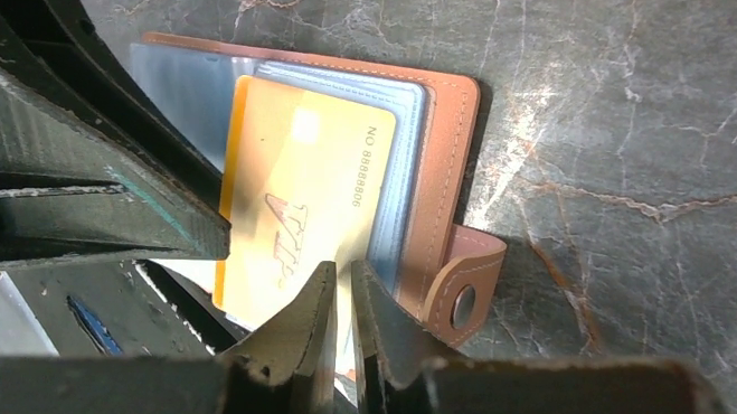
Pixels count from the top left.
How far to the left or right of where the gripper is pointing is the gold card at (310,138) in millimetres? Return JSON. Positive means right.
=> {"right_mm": -11}
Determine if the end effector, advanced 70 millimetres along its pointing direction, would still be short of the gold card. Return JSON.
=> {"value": false}
